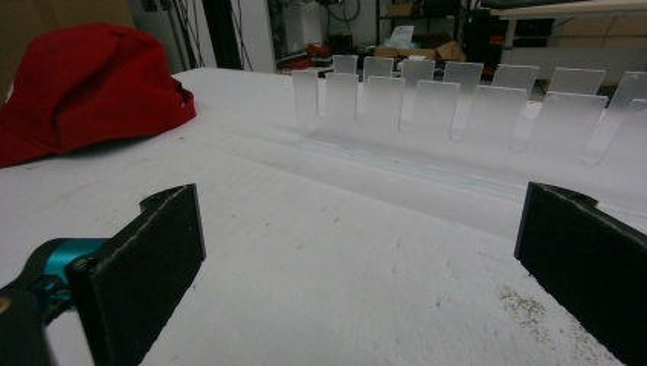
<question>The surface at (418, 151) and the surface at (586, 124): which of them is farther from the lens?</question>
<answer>surface at (418, 151)</answer>
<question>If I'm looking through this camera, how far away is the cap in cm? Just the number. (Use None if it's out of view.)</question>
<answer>32.6</answer>
